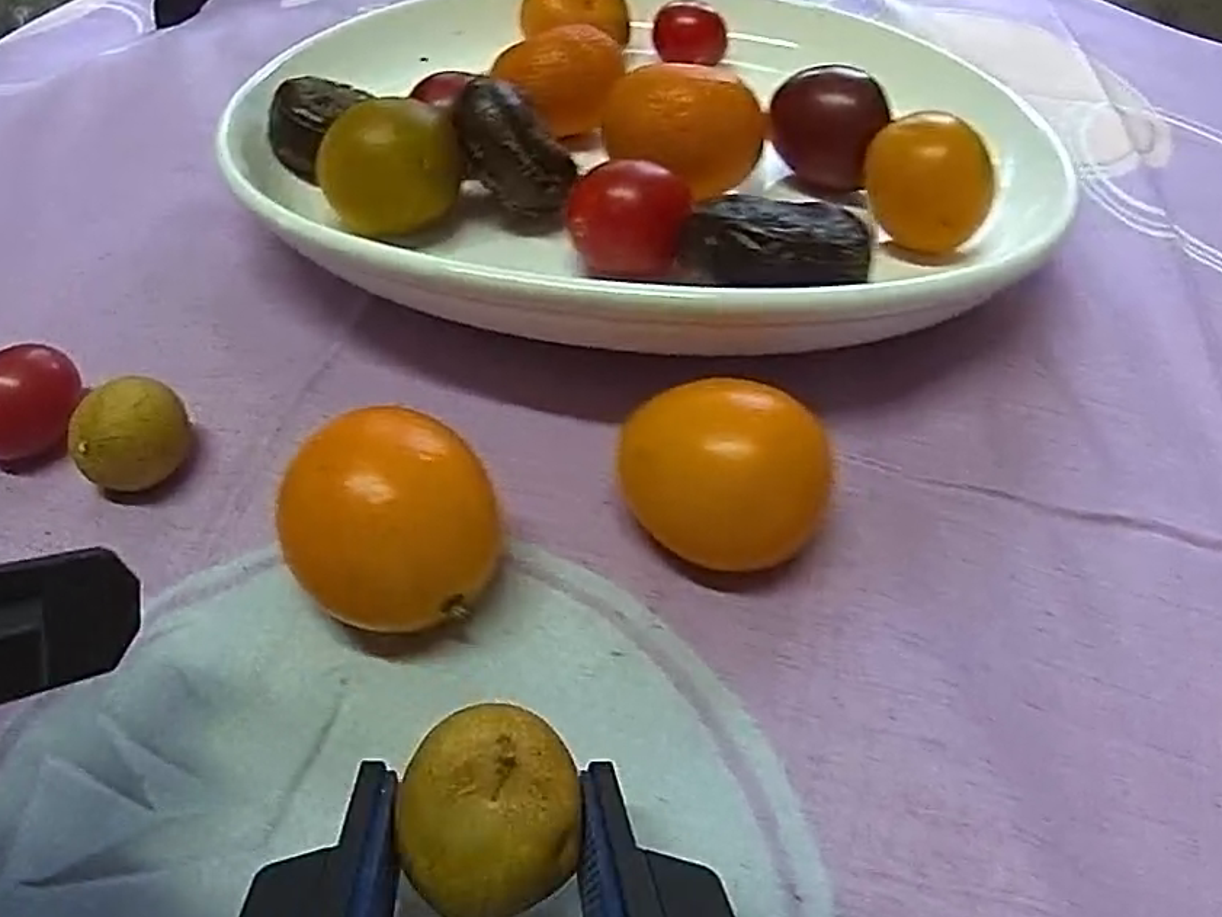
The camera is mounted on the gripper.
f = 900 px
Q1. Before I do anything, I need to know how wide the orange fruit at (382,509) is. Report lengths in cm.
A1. 3.7 cm.

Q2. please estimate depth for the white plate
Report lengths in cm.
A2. 16.4 cm.

